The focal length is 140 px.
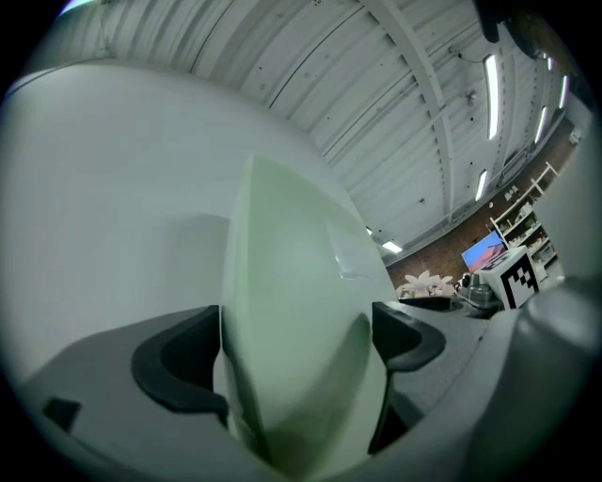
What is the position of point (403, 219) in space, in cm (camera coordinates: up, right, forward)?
(45.7, 239.5, 288.7)

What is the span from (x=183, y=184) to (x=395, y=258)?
5.80 m

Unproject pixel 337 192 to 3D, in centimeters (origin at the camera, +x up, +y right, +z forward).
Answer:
(20.8, 15.8, 60.2)

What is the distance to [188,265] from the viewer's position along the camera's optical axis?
0.14 m

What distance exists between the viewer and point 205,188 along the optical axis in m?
0.20

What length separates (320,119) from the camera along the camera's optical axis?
1084 mm

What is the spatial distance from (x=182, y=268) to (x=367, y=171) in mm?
2081

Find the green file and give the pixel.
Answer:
(293, 312)

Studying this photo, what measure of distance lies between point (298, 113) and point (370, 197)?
165.2 cm

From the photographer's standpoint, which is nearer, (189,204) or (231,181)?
(189,204)

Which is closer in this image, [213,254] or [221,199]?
[213,254]

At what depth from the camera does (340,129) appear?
3.876 ft

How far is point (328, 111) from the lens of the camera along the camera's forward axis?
1026 mm

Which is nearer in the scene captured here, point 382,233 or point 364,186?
point 364,186

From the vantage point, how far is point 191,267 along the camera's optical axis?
0.14 m

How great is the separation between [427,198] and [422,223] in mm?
1279

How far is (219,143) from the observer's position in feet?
0.93

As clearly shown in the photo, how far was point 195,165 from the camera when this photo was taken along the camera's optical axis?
0.21m
